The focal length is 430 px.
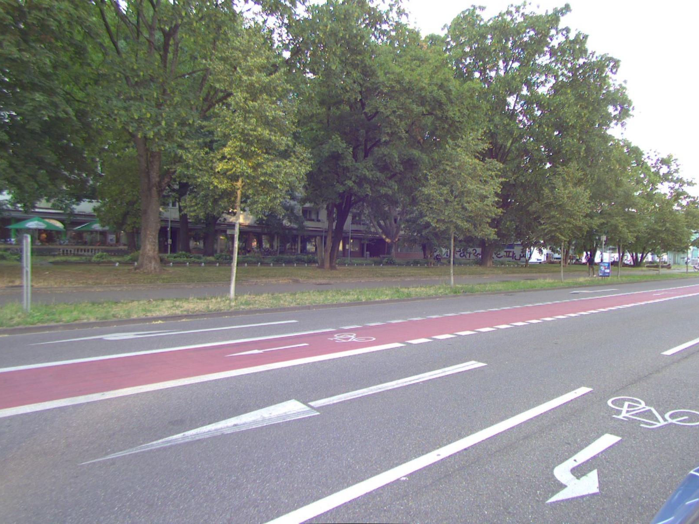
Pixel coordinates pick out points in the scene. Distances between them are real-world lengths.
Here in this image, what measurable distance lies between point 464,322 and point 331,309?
3.91 m

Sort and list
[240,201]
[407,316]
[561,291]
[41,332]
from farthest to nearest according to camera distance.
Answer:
[561,291] → [240,201] → [407,316] → [41,332]

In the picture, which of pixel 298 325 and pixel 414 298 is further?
pixel 414 298

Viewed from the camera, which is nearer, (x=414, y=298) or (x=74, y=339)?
(x=74, y=339)

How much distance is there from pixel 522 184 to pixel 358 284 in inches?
655

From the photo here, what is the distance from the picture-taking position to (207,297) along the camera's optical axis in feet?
43.4

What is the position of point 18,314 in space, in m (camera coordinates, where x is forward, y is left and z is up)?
(9.02, 6.79, -1.03)

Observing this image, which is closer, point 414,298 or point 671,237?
point 414,298

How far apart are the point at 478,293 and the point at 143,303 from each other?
12.2 meters

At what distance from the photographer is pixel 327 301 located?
42.5 feet

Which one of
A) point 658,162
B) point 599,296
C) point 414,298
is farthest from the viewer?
point 658,162

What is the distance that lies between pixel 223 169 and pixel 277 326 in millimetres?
5096

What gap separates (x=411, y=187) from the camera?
22.4 metres

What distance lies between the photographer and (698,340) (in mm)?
8037

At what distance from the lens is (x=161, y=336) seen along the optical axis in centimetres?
800

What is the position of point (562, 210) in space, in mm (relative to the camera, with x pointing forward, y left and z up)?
(26106, -12932, 3013)

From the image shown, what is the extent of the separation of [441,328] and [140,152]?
593 inches

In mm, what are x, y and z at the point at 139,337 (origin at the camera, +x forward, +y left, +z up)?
(7802, 3749, -1298)

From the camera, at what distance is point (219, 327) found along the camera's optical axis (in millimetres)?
8941

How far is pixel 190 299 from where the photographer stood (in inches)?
507

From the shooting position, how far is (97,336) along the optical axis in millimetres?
7952

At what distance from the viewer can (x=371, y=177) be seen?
17.4 meters

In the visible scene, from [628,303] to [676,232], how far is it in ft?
98.0
